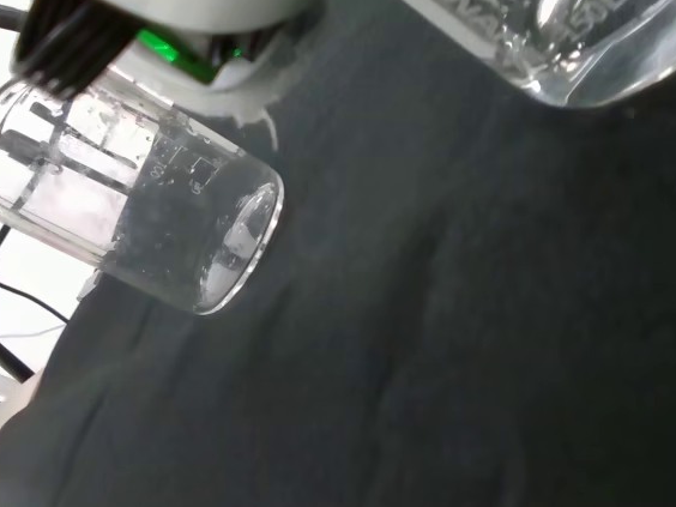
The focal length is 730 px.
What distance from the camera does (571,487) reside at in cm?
9.8

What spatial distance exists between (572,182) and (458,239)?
1.16 inches

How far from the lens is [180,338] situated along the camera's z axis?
285 mm

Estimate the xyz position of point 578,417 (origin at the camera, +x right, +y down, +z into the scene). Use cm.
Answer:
(3.4, 2.3, 10.2)

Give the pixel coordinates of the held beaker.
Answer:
(562, 26)

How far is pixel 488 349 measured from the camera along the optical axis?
12.6 cm

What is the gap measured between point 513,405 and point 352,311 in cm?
6.6

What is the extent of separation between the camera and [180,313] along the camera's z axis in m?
0.30

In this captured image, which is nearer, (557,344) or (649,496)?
(649,496)

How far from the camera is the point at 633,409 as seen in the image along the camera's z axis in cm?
9.6

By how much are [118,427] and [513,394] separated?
8.60 inches

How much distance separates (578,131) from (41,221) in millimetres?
173

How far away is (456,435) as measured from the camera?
0.12 meters

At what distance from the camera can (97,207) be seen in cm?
24.1

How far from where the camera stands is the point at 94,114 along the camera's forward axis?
237mm

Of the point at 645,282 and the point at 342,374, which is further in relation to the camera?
the point at 342,374

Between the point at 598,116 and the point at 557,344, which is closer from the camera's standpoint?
the point at 557,344

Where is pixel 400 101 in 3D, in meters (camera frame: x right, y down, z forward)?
(0.019, -0.045, 0.217)
